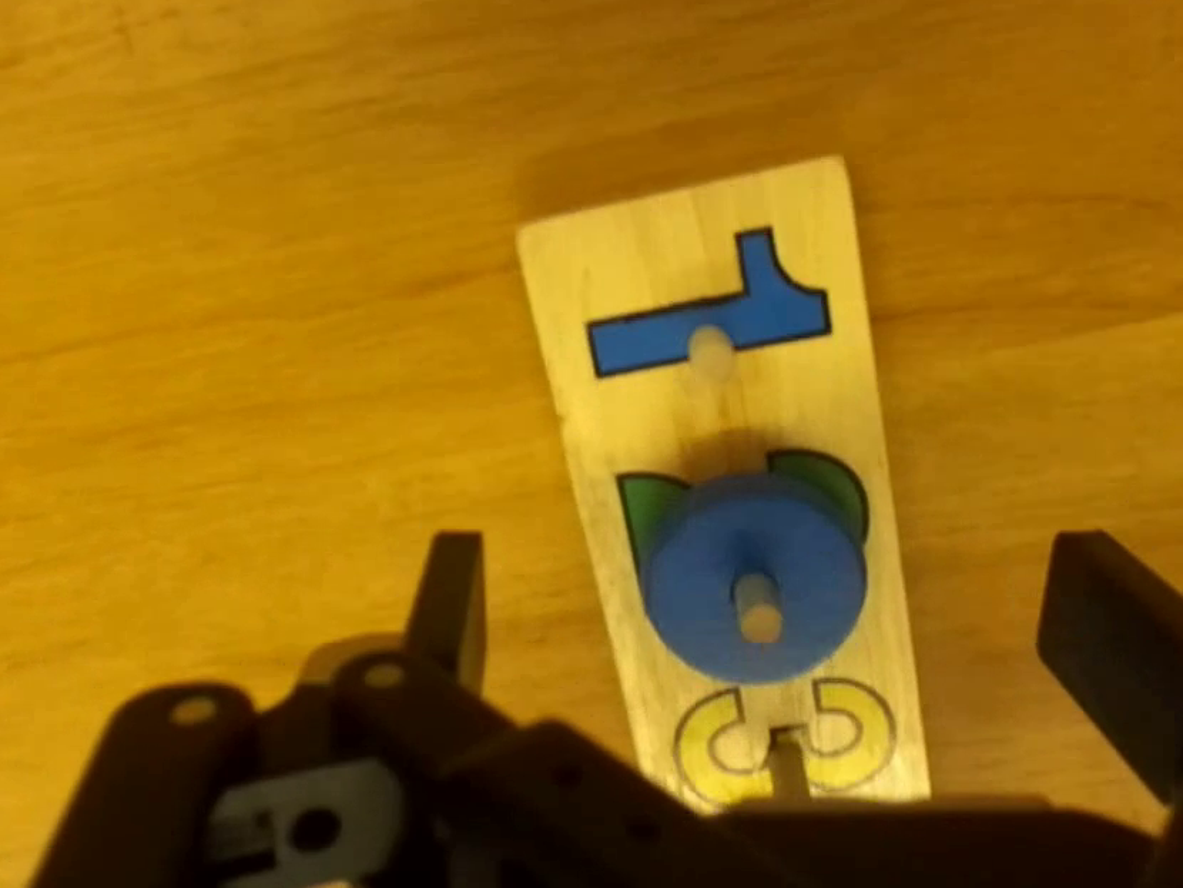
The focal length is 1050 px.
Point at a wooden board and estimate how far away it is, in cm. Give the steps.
Position in the image: (653, 241)
Edge pixels: (584, 536), (890, 474)
Span in pixels = √((890 − 584)² + (536 − 474)²) = 312 px
Actual span ≈ 5.6 cm
Depth = focal length × actual span / span in pixels = 1050 × 5.6 / 312 = 18.8 cm
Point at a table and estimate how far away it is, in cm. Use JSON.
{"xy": [99, 292], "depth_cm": 18.8}
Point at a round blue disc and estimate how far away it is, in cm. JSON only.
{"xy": [687, 583], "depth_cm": 18.2}
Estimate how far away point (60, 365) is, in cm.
19.3
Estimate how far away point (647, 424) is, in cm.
18.4
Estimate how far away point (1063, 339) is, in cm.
18.1
